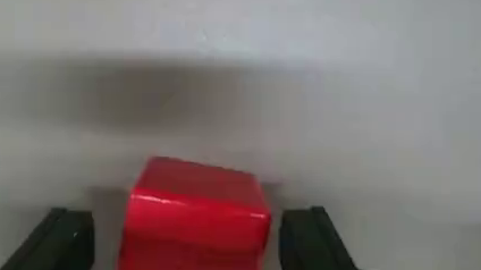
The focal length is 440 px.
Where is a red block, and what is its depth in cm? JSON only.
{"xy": [193, 252], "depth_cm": 14.7}
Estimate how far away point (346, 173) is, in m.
0.20
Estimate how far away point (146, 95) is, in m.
0.19
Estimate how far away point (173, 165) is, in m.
0.18
